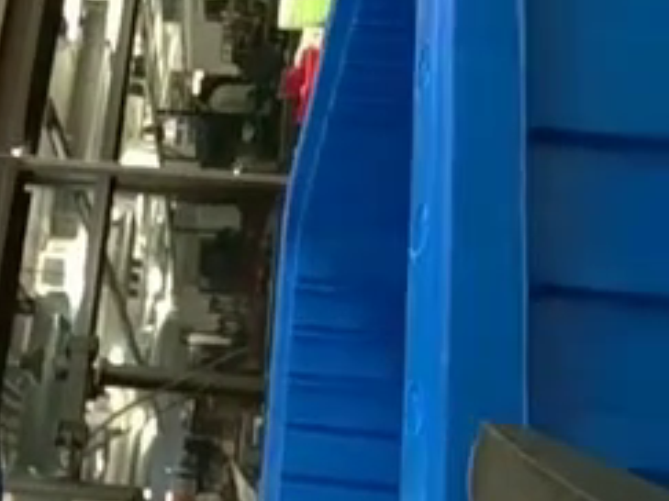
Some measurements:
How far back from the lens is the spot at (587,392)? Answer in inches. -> 6.3 in.
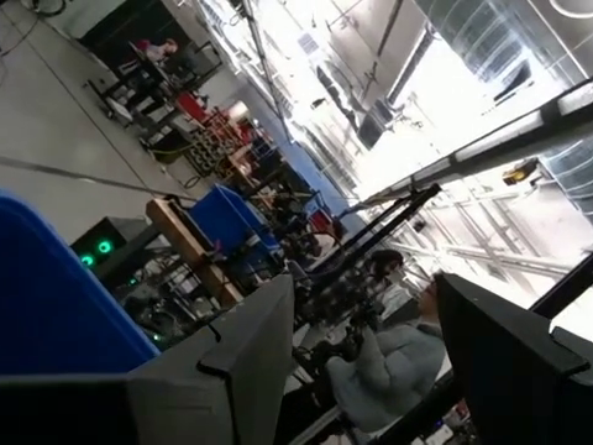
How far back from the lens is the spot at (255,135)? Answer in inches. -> 216.6 in.
